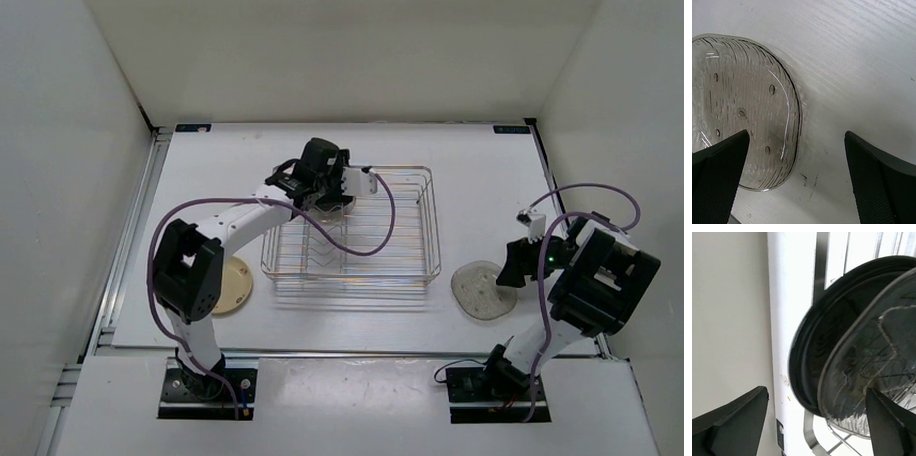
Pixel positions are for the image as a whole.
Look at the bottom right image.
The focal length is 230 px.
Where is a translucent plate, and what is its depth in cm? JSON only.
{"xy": [904, 340], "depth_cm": 18.4}
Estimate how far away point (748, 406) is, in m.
0.12
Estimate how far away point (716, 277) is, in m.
0.38
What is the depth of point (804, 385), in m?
0.17
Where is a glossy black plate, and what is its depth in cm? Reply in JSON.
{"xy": [810, 340], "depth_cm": 15.5}
